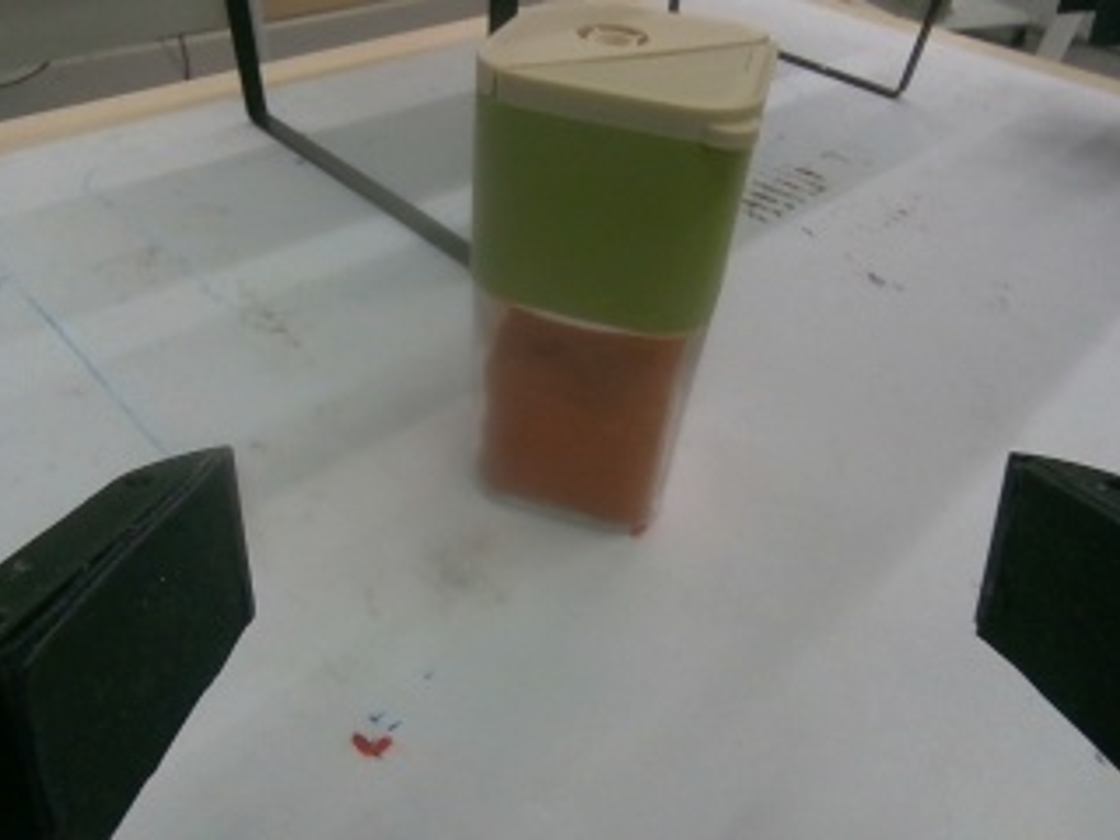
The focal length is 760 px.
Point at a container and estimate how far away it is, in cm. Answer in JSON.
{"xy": [603, 264], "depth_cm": 16.7}
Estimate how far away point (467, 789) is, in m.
0.172
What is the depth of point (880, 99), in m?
0.505
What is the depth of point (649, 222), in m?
0.158
